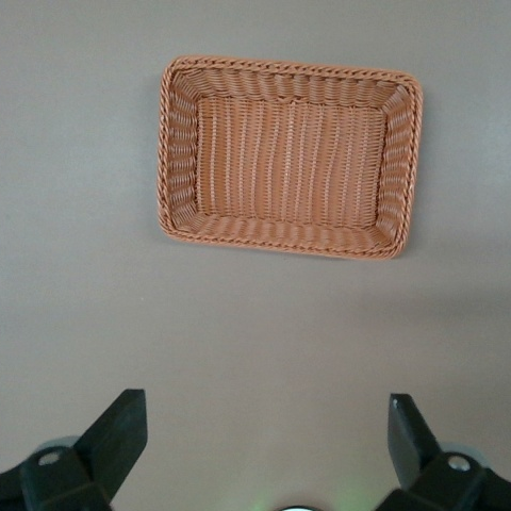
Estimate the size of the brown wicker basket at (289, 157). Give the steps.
Actual size ≈ 34.4 cm
Edge pixels: (159, 146), (415, 167)
Size in the image = √((415 - 159)² + (167 - 146)²) = 257 px
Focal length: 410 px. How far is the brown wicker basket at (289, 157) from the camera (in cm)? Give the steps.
Distance = focal length · actual size / size in the image = 410 · 34.4 / 257 = 54.9 cm
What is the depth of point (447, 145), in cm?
59.1
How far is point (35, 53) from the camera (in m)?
0.601
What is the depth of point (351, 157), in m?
0.600
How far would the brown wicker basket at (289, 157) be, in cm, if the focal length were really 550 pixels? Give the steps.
Distance = focal length · actual size / size in the image = 550 · 34.4 / 257 = 73.6 cm
